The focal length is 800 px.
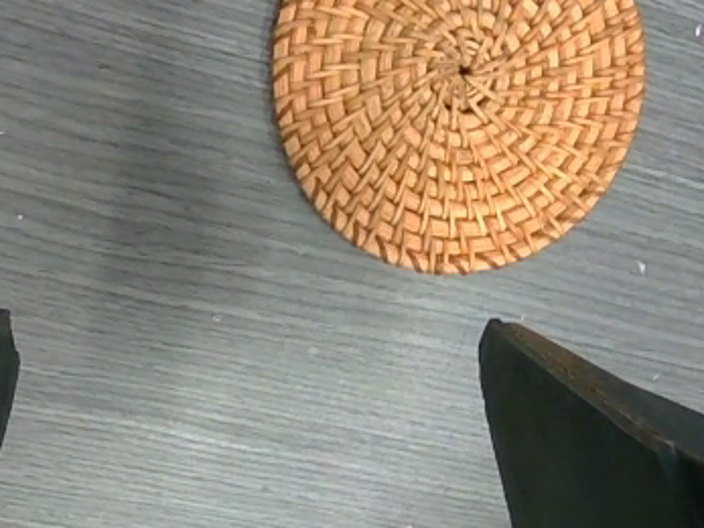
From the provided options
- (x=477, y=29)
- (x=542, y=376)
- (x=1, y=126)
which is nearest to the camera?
(x=542, y=376)

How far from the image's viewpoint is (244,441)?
0.224 meters

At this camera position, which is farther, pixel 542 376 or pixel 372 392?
pixel 372 392

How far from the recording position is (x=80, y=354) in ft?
0.676

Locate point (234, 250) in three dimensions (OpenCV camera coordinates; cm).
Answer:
(-3.2, -0.4, 21.3)

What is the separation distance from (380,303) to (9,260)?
10.1 cm

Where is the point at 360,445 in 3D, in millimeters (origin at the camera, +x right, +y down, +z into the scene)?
(2, 52, 234)

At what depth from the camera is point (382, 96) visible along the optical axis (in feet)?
0.696

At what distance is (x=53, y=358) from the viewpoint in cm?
20.4

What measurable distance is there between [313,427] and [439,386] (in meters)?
0.039

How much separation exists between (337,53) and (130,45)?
53mm

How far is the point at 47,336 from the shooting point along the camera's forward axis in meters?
0.203

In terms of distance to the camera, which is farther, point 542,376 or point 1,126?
point 1,126

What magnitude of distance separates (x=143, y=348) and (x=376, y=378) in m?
0.067

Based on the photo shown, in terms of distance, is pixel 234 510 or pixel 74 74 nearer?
pixel 74 74

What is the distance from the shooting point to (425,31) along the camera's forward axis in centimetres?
21.2

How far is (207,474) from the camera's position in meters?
0.222

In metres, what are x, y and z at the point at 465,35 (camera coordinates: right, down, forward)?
(0.030, -0.061, 0.215)

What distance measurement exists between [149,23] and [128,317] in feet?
0.252

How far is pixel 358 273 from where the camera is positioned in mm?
224

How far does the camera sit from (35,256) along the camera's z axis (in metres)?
0.198

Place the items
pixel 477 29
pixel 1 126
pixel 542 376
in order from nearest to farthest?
pixel 542 376 → pixel 1 126 → pixel 477 29
